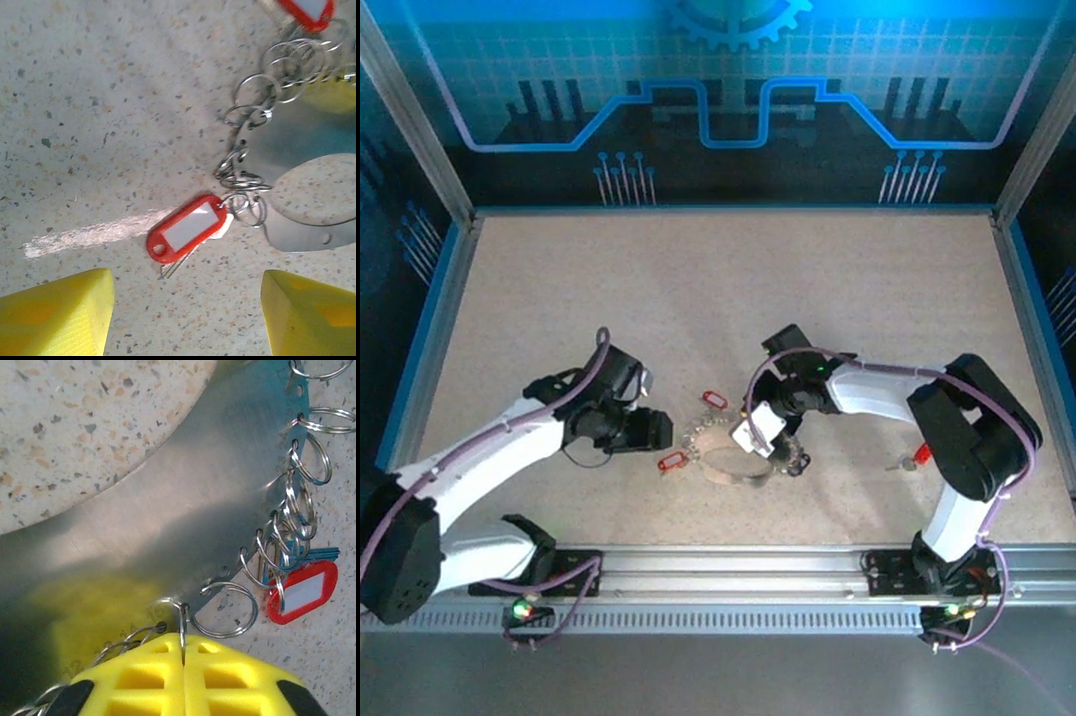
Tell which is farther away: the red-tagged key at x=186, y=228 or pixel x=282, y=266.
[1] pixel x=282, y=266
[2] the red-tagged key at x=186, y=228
1
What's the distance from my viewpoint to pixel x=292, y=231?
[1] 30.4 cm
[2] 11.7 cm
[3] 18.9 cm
3
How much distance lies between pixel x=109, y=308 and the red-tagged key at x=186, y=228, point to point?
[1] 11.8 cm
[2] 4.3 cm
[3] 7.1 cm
3
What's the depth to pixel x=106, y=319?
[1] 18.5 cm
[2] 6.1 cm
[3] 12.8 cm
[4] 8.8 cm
4
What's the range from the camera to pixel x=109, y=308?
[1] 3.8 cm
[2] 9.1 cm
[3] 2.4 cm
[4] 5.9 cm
2
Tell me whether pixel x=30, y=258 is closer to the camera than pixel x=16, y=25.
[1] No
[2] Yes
1
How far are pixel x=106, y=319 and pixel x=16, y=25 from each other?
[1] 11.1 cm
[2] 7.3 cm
1
